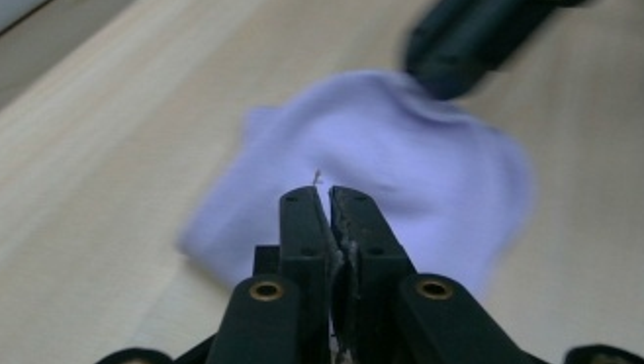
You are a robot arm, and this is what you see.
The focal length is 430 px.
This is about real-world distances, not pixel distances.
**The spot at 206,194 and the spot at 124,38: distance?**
approximately 8.7 cm

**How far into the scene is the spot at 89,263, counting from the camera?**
approximately 12.6 cm

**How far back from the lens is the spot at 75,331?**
approximately 11.5 cm

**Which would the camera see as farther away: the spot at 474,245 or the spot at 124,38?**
the spot at 124,38

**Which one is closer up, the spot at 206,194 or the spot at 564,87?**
the spot at 206,194

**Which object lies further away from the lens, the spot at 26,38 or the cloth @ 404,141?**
the spot at 26,38

